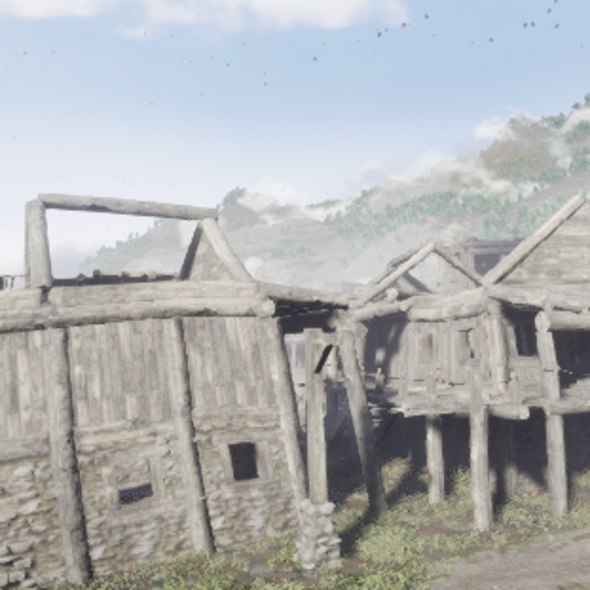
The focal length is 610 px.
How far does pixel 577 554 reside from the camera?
11.8m

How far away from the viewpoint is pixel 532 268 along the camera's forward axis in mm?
18641

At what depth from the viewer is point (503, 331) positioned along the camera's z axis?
17261 mm

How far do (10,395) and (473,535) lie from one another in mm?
10086

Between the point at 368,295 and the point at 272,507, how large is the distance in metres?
14.1

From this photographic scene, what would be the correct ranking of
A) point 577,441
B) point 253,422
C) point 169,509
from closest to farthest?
point 169,509, point 253,422, point 577,441

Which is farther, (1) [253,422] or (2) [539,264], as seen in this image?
(2) [539,264]

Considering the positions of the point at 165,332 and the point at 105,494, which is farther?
the point at 165,332

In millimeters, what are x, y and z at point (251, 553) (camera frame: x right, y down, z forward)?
(-880, 5609, 13239)

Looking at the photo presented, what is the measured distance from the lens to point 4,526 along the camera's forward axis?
12.0 meters

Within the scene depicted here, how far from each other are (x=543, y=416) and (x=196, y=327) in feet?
34.8

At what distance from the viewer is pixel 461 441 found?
1860cm

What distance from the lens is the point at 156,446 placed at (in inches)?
521

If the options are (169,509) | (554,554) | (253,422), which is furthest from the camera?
(253,422)

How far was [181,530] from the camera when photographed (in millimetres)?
13198

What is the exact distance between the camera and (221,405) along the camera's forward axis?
1398 cm

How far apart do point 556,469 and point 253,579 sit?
8103mm

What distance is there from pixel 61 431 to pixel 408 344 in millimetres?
12805

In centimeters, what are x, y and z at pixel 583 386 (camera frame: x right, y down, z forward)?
(829, 264, 1675)

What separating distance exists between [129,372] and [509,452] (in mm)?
10484

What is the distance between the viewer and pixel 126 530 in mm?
12794

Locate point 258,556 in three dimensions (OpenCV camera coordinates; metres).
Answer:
(-0.70, 5.60, 13.01)

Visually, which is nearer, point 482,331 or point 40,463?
point 40,463
